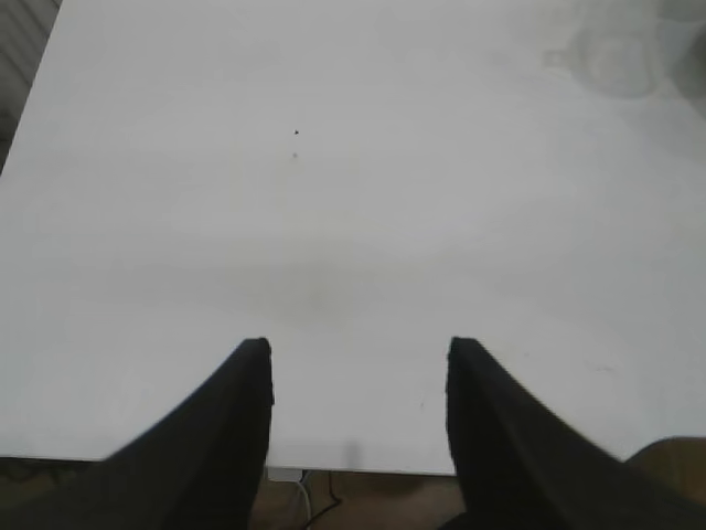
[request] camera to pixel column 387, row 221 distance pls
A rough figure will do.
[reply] About 37 centimeters from the camera.
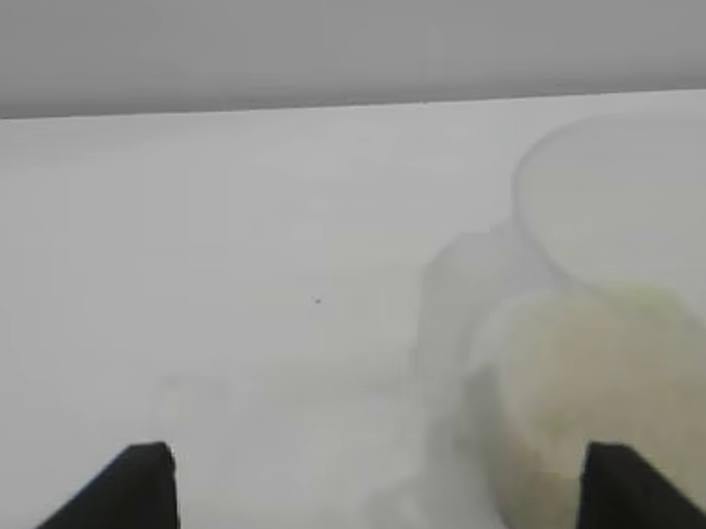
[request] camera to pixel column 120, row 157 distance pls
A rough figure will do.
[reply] About 33 centimeters from the camera.
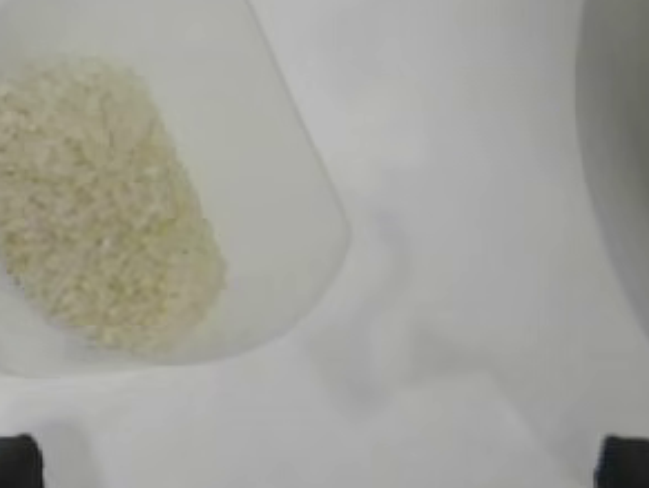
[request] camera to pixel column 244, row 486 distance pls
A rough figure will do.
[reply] About 27 centimeters from the camera.
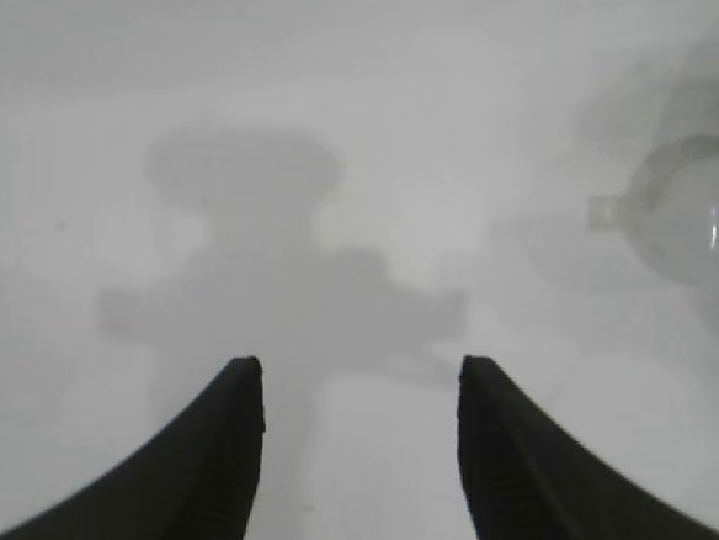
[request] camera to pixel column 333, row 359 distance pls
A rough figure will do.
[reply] About 30 centimeters from the camera.
